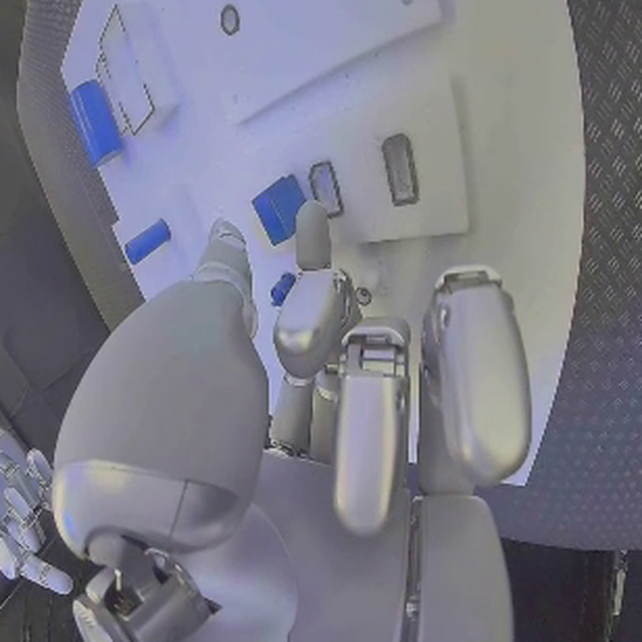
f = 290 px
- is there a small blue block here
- Yes
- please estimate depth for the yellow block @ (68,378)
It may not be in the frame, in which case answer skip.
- skip
